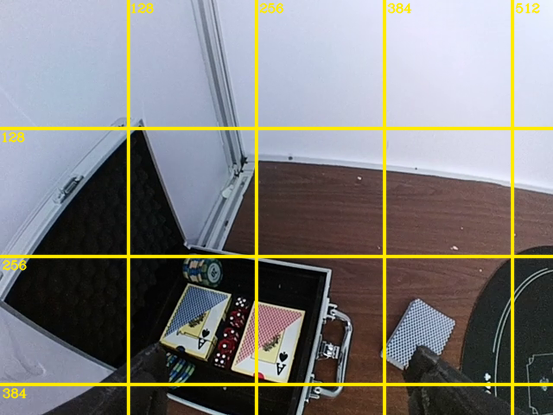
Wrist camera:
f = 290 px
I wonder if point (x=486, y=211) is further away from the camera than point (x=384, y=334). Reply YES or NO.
YES
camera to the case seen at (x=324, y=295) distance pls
about 33.9 cm
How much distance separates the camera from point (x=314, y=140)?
about 56.7 cm
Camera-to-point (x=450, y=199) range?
about 47.1 cm
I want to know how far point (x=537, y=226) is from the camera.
about 40.4 cm
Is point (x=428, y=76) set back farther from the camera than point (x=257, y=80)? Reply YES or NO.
NO
